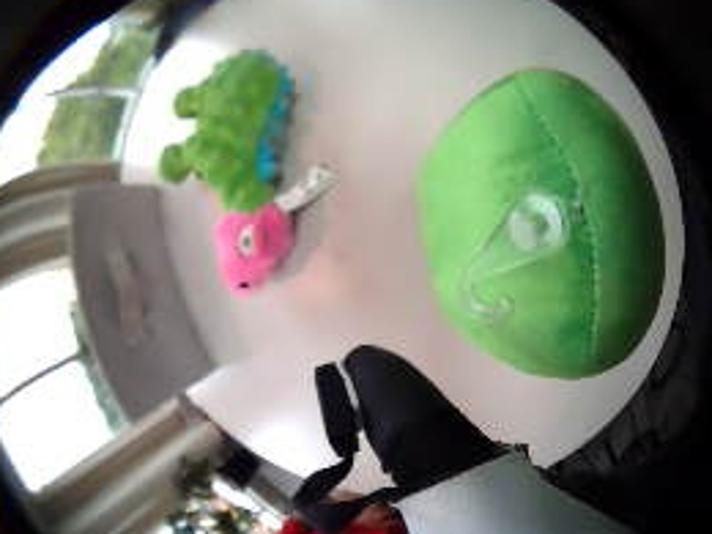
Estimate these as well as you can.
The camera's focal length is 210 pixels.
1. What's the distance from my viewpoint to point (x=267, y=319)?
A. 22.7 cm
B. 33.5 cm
A
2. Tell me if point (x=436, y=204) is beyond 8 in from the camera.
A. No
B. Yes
A
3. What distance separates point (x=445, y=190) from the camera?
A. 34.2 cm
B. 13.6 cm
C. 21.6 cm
B
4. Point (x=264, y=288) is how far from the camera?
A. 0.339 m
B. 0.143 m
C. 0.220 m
C
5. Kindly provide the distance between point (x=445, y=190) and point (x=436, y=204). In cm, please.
1.1 cm.
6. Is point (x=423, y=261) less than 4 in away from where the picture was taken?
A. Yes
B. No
B
